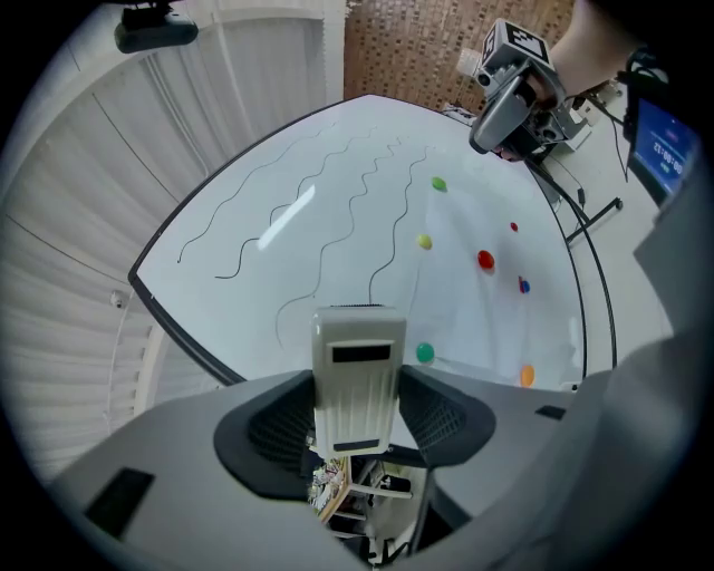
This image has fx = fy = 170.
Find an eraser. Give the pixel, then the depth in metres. (358, 377), 0.098 m
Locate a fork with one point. fork not visible
